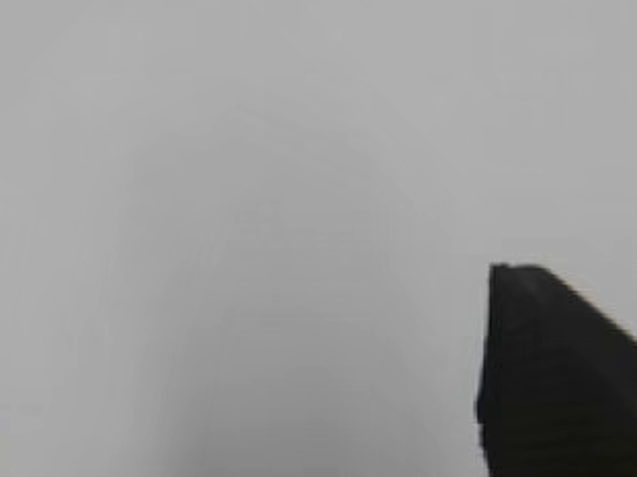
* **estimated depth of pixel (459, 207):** 43.2 centimeters.
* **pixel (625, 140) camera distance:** 45.6 centimeters.
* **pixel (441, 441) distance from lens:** 38.3 centimeters.
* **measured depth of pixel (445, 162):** 44.3 centimeters.
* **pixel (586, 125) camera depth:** 45.8 centimeters.
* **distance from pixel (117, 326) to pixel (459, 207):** 15.1 centimeters.
